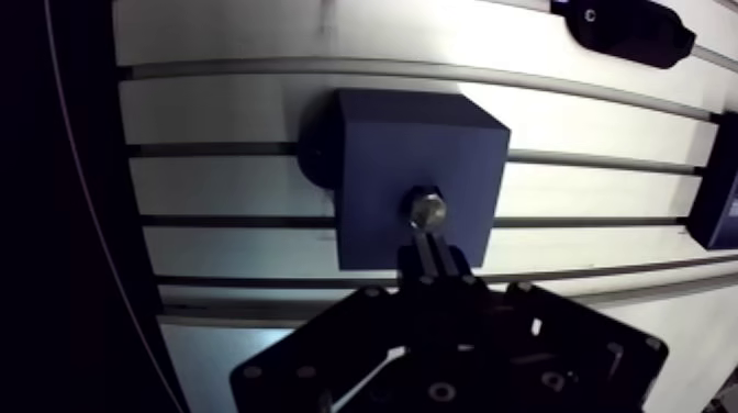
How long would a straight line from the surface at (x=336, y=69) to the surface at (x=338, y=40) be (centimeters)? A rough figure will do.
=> about 2cm
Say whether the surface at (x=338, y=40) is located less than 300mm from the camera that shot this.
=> yes
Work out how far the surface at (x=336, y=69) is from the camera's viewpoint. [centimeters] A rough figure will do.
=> about 23cm
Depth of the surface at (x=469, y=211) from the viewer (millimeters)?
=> about 194mm
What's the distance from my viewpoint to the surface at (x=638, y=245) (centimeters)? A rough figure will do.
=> about 31cm
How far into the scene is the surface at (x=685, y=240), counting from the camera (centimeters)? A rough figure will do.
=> about 31cm
